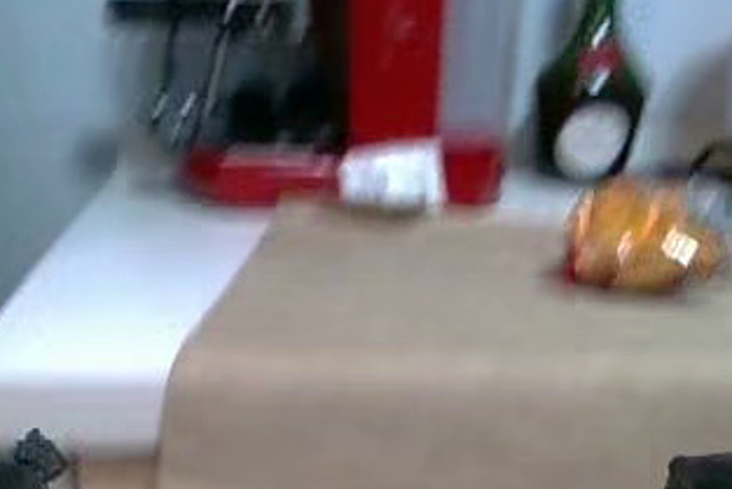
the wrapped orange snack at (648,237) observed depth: 48.7 cm
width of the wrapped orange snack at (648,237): 8.1 cm
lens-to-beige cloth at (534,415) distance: 41.3 cm
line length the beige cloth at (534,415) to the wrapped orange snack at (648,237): 14.0 cm
